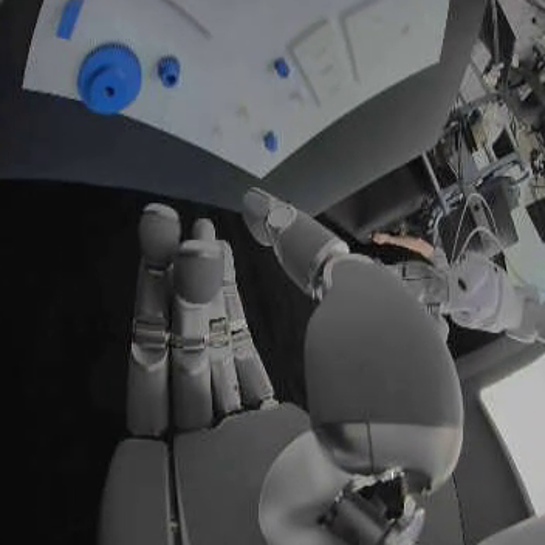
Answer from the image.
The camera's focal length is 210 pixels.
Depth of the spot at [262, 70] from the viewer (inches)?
7.8
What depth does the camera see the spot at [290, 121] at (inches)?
11.6
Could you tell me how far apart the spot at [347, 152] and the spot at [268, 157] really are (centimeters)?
20.9
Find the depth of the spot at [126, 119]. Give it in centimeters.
18.0
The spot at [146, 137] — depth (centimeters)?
21.6
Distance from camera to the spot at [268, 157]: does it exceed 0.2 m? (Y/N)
Y
